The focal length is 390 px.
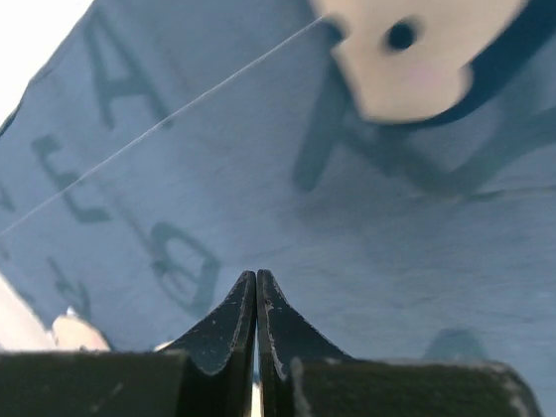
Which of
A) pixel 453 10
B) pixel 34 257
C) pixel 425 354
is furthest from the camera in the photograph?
pixel 34 257

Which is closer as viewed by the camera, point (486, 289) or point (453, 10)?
point (453, 10)

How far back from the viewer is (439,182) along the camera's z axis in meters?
0.12

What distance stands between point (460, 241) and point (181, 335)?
204mm

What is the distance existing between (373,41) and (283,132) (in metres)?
0.04

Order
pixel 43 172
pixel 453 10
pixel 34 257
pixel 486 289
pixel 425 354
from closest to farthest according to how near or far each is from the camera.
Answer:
pixel 453 10 < pixel 486 289 < pixel 425 354 < pixel 43 172 < pixel 34 257

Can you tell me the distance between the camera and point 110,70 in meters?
0.17

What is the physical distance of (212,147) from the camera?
0.16 meters

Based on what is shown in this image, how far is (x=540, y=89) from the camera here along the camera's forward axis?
0.10m

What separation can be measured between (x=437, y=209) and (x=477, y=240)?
16mm

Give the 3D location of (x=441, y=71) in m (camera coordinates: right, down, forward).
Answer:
(0.043, -0.036, 0.104)

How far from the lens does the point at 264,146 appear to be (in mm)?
149

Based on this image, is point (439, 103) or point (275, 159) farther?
point (275, 159)

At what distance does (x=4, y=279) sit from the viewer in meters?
0.43

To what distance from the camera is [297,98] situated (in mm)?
132

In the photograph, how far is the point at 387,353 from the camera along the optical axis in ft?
0.57

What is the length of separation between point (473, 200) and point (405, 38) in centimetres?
5.2

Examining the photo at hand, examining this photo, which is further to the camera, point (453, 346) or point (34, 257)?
point (34, 257)

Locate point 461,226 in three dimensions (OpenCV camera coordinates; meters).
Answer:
(0.059, 0.006, 0.126)

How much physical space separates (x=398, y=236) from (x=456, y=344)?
5.1cm

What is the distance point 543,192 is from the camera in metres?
0.11

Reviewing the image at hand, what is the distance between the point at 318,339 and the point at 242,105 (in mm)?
93

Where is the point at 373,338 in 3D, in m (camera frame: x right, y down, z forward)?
(0.043, 0.058, 0.172)
